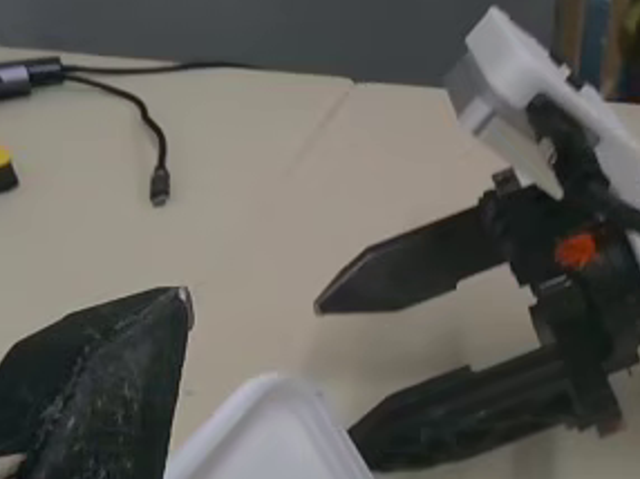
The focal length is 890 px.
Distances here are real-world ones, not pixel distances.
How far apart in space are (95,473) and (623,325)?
192 millimetres

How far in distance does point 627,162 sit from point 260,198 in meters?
0.263

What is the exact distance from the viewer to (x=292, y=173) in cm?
48.9

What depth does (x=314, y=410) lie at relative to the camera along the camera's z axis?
8.25 inches

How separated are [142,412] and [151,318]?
0.033 feet

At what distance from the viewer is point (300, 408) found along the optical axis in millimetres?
208

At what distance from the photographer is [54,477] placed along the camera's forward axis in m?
0.068

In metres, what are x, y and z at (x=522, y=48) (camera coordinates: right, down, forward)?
(0.051, -0.048, 0.216)

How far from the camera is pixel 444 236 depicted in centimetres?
28.9

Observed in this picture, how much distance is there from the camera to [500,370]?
0.814 feet

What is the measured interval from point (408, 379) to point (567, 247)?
0.098 m

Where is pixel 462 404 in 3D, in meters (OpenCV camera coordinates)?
(0.041, 0.047, 0.248)

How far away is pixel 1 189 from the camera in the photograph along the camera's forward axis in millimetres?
492

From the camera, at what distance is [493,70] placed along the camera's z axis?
0.698ft

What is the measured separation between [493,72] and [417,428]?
0.104 meters

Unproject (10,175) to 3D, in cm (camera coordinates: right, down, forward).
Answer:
(-16.4, -3.4, 49.2)

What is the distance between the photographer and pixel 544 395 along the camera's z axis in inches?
9.46
